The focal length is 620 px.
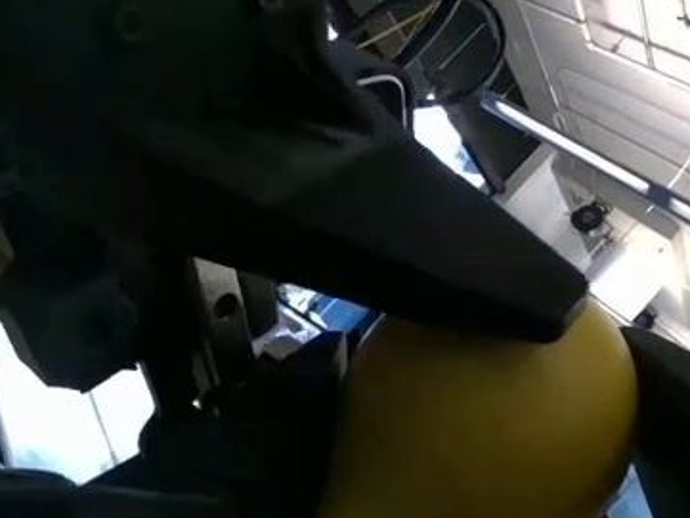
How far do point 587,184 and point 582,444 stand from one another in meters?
4.949

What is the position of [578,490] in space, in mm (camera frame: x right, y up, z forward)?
(29, -29, 75)

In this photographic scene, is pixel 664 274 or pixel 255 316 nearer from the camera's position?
pixel 255 316

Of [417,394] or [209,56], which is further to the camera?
[209,56]

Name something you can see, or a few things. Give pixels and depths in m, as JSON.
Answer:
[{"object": "lemon", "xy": [492, 427], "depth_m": 0.075}]

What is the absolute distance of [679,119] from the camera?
11.517 ft

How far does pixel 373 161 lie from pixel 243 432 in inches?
1.59

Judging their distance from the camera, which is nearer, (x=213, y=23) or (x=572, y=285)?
(x=572, y=285)

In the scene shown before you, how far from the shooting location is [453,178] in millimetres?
87

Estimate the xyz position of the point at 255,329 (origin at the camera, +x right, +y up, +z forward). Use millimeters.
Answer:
(-21, -17, 156)

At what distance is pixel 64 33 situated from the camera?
0.283ft

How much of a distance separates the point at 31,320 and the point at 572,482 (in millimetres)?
103

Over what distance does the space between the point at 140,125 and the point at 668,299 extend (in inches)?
206.34

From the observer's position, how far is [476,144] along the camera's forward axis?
15.021 ft

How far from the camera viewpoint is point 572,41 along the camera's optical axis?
383.9 centimetres

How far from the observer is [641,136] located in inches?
157.46

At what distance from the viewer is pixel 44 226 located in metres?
0.124

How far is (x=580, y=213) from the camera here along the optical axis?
474.3 centimetres
